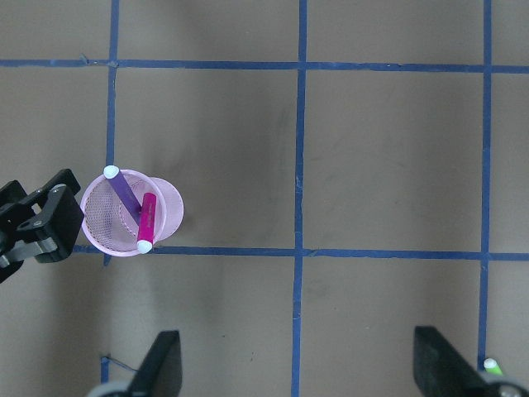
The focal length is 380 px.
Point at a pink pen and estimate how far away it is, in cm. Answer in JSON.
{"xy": [145, 233], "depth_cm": 37.9}
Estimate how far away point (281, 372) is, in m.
0.496
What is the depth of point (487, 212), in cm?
49.2
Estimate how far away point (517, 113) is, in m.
0.491
